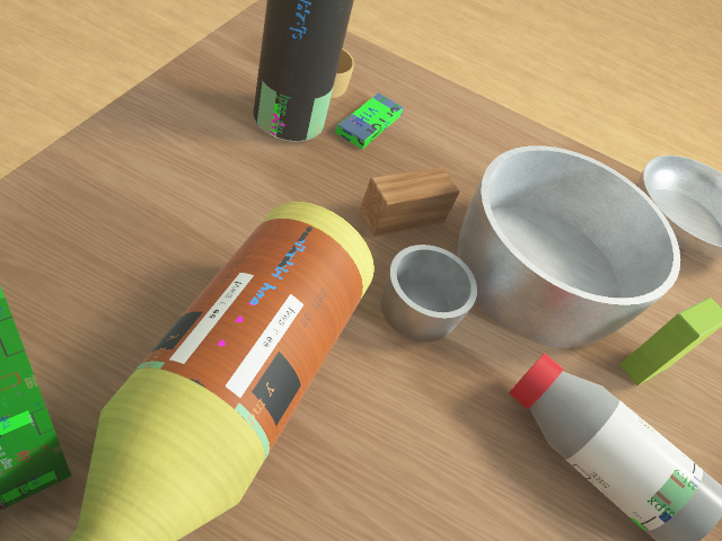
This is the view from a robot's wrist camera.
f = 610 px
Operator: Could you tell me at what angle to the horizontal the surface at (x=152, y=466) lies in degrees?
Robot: about 29°
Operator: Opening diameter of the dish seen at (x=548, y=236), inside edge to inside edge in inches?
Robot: about 4.8 in
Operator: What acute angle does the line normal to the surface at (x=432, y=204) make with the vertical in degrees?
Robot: about 90°
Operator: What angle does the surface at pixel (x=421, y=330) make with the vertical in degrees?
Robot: about 6°
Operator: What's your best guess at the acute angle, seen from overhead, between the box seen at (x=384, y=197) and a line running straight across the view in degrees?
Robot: about 25°
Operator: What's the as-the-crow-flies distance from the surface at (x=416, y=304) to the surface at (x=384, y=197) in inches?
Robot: about 3.2 in
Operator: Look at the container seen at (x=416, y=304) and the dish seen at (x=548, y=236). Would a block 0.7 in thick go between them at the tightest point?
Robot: no
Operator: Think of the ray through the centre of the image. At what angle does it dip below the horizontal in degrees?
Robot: about 50°
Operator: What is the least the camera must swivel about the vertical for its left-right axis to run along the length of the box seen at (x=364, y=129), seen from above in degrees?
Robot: about 58°
